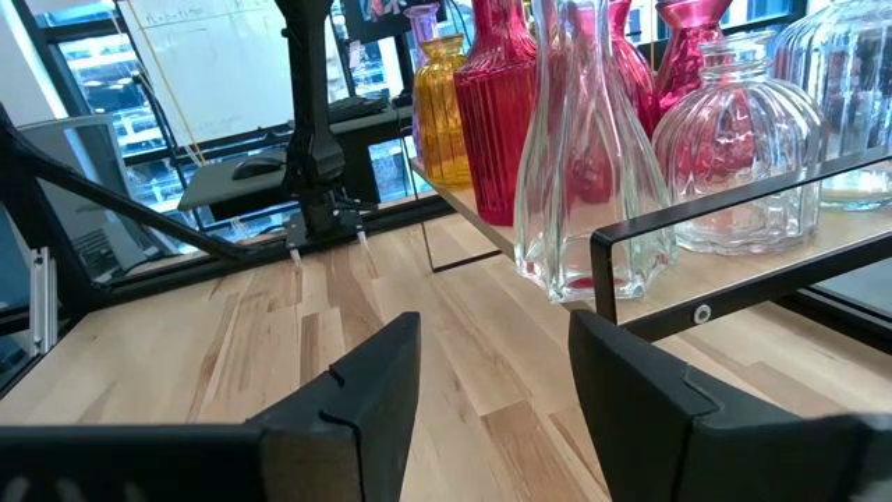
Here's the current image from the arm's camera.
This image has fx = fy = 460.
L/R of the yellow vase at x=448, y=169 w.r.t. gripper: Left
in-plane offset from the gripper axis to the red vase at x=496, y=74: 1.1 centimeters to the right, then 6.0 centimeters up
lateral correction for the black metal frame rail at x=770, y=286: Right
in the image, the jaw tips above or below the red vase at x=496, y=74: Below
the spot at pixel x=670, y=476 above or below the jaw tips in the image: Below
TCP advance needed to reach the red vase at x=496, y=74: 15.6 centimeters
